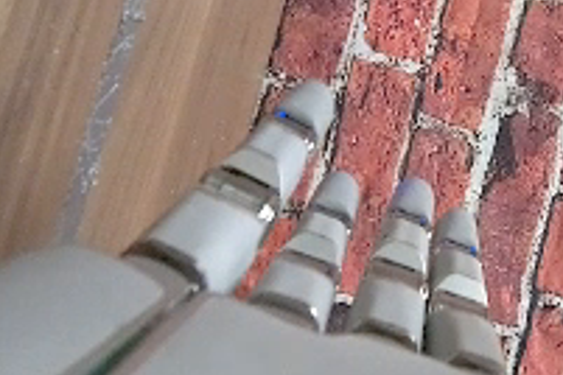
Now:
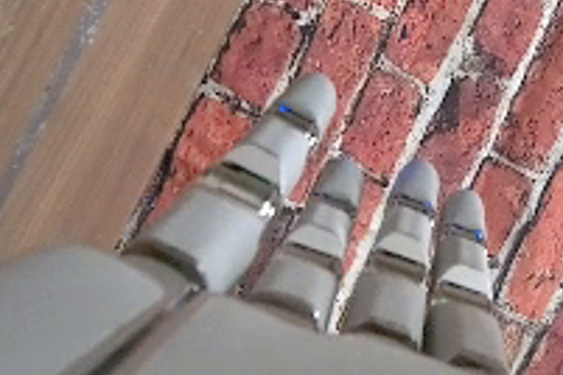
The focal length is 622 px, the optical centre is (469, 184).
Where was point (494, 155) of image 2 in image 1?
out of view
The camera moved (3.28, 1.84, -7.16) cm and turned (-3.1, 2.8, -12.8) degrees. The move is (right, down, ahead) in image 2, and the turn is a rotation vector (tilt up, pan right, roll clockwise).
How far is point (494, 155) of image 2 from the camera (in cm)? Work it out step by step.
Match in image 1: out of view, so can't triangulate
Depth ≈ 64.1 cm
